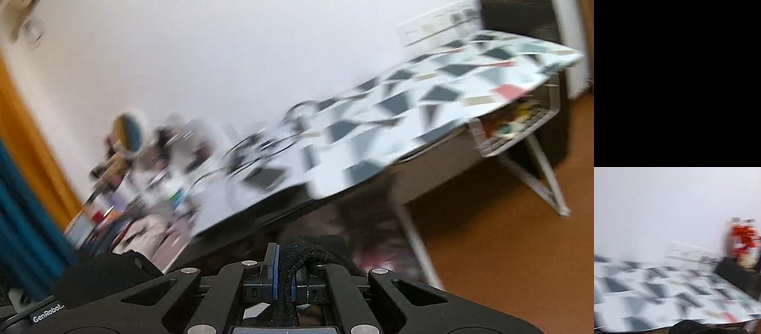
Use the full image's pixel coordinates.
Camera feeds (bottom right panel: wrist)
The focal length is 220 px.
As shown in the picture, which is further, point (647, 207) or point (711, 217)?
point (711, 217)

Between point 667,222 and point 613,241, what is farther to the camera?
point 667,222

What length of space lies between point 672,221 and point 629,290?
0.621m

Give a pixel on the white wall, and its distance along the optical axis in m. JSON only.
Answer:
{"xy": [653, 170], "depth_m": 1.111}

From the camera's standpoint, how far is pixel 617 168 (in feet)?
3.268

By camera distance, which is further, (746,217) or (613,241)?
(746,217)

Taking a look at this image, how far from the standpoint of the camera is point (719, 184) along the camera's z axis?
138.5 cm

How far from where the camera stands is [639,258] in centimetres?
122.4

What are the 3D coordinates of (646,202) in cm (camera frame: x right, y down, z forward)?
(-16.9, -26.1, 114.7)

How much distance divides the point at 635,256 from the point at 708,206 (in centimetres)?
57.1

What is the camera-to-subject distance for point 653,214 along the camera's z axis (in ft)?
3.908

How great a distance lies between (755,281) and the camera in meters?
1.431

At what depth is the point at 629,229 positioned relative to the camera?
1.137m

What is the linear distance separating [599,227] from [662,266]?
0.471 metres

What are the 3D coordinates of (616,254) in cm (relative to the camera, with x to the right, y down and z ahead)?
(-32.9, 1.6, 113.6)

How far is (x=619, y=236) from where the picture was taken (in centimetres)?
111.4

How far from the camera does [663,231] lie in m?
1.263

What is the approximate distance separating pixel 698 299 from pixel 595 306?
1.773 feet

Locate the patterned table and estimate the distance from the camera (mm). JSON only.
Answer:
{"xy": [653, 294], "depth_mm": 813}
